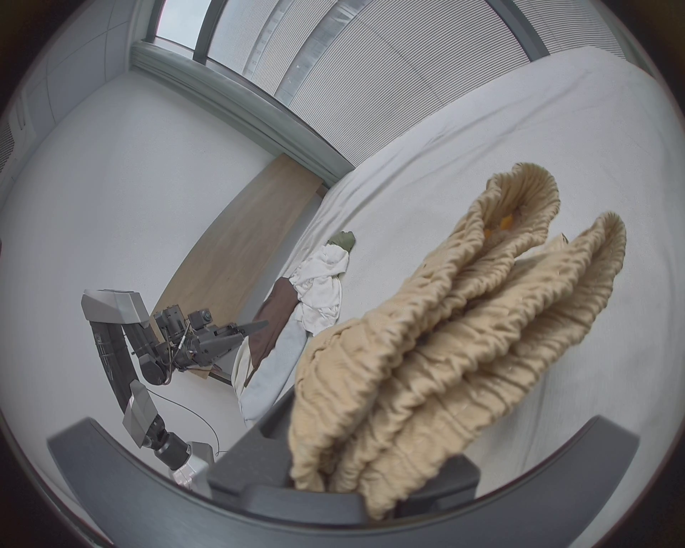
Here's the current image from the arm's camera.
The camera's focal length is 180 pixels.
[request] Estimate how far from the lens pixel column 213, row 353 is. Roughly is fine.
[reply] 235 mm
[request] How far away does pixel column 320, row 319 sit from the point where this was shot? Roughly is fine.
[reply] 410 mm
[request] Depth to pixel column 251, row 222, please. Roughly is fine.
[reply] 1012 mm
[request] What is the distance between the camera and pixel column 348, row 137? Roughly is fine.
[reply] 1091 mm
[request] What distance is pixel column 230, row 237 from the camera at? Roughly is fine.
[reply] 932 mm
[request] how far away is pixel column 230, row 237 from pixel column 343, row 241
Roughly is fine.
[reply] 759 mm
